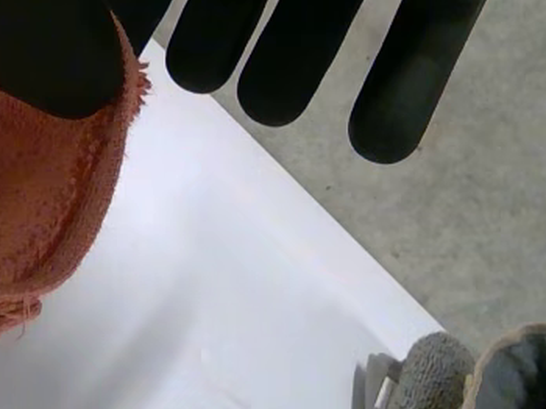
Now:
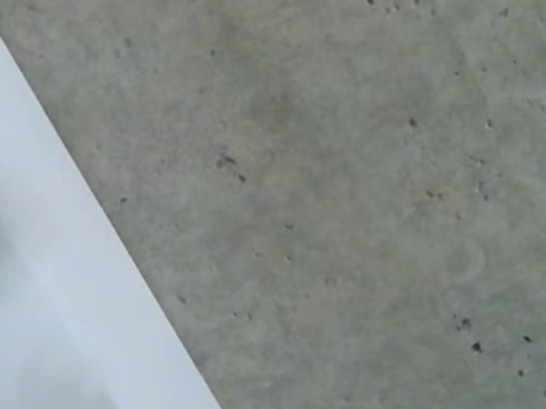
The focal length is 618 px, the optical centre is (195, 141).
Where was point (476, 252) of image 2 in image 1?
out of view
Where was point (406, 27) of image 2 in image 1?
out of view
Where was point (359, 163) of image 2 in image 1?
[515, 111]
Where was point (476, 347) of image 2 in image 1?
out of view
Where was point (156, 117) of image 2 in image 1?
[337, 119]
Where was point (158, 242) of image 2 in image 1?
[364, 214]
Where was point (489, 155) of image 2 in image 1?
out of view
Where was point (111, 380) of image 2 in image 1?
[358, 311]
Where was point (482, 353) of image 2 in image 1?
out of view
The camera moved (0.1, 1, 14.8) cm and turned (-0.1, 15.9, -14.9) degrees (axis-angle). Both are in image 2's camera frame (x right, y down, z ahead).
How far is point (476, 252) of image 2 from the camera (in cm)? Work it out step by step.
Match in image 1: out of view, so can't triangulate
Depth by eye: about 48.2 cm
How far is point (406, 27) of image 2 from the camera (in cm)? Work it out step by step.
Match in image 1: out of view, so can't triangulate
Depth by eye: about 46.4 cm
